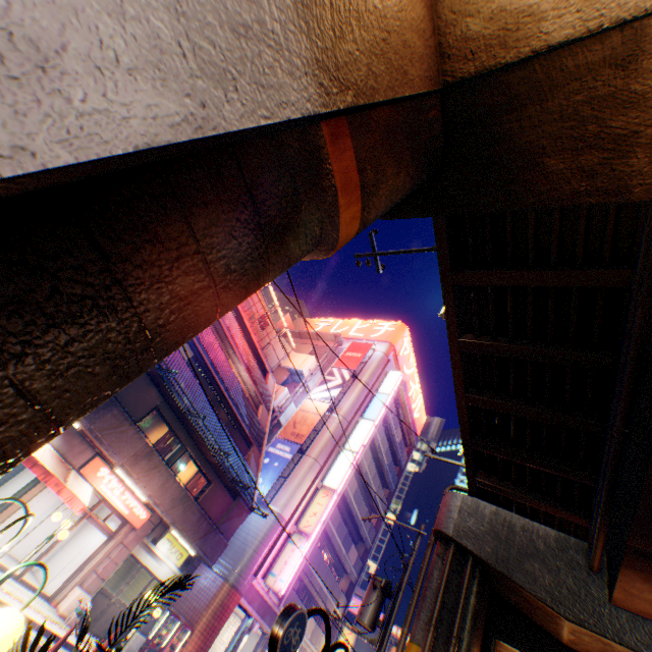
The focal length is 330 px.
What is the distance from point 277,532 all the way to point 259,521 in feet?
4.63

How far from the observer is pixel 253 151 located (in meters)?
1.71

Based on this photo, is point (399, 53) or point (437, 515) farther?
point (437, 515)

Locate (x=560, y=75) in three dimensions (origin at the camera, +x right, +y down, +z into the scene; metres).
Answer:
(2.21, -2.36, 3.07)

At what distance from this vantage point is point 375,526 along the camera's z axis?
34.1 meters

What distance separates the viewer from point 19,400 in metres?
1.03

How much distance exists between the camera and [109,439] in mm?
12219

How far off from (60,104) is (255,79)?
70cm

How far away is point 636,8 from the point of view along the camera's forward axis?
2182 mm

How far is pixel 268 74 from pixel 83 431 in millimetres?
15120

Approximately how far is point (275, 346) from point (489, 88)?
26946 mm

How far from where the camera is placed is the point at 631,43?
2.68m

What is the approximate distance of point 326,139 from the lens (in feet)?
6.95

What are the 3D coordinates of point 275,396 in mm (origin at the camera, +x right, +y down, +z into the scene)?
(-4372, 6139, 28266)

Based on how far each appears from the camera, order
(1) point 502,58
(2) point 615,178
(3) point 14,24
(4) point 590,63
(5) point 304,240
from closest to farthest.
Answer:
(3) point 14,24
(5) point 304,240
(1) point 502,58
(4) point 590,63
(2) point 615,178

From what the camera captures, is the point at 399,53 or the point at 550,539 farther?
the point at 550,539

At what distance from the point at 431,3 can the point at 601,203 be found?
8.16 ft

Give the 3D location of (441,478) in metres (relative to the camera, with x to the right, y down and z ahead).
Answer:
(27.07, 35.65, 76.31)

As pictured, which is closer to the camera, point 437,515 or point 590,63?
point 590,63

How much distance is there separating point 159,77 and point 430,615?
11826mm

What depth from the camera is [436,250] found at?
6832 millimetres

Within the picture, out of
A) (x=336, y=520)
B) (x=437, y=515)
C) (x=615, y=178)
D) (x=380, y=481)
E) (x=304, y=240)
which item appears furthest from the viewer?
(x=380, y=481)

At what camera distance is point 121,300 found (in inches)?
48.6
